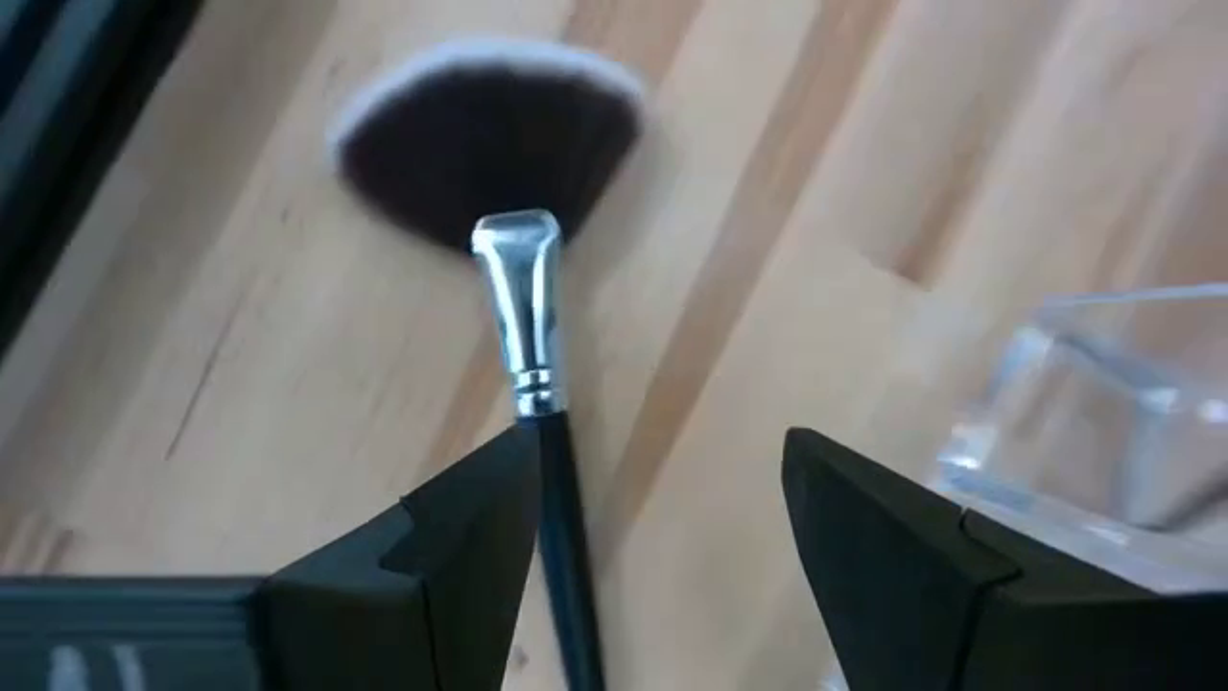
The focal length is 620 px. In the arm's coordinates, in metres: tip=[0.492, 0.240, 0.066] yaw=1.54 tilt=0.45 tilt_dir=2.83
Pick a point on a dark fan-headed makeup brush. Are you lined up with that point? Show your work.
Dark fan-headed makeup brush: at (513, 288)
Going straight down, the gripper lands at: (636, 442)
Offset right in the image ≈ -0.030 m
Offset up in the image ≈ 0.036 m
Image right, in the arm's axes = (cos(yaw), sin(yaw)) = (cos(1.54), sin(1.54)) = (0.031, 1.000)
Image up, in the arm's axes = (-sin(yaw), cos(yaw)) = (-1.000, 0.031)
Move = offset right · image right + offset up · image up = -0.030 · (0.031, 1.000) + 0.036 · (-1.000, 0.031) = (-0.037, -0.029) m
Target = tip + move = (0.492, 0.240) + (-0.037, -0.029) = (0.455, 0.211) m
Distance to move = √((-0.037)² + (-0.029)²) = 0.047 m
Lined up (within 0.02 m)? 0.047 ≥ 0.02, so no
